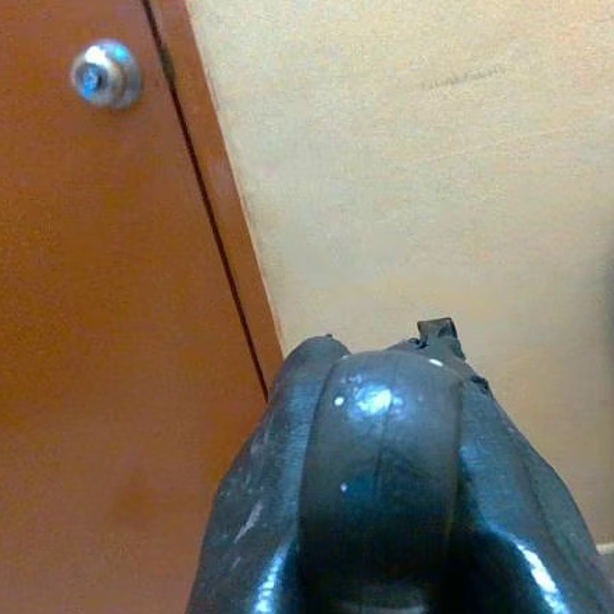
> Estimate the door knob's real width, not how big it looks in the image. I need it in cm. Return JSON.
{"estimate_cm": 6.7}
